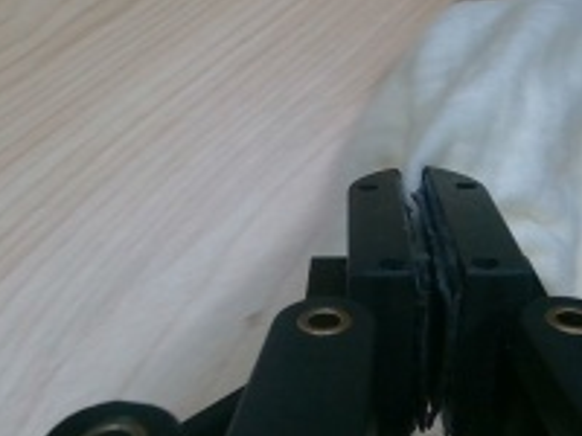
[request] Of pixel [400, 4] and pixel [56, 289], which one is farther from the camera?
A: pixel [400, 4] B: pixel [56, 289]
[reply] A: pixel [400, 4]
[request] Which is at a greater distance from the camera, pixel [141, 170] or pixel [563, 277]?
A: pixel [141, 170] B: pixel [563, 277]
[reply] A: pixel [141, 170]
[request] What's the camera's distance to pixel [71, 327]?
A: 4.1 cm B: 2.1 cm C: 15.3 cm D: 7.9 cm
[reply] C: 15.3 cm
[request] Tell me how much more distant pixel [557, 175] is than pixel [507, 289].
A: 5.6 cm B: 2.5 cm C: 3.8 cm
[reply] A: 5.6 cm
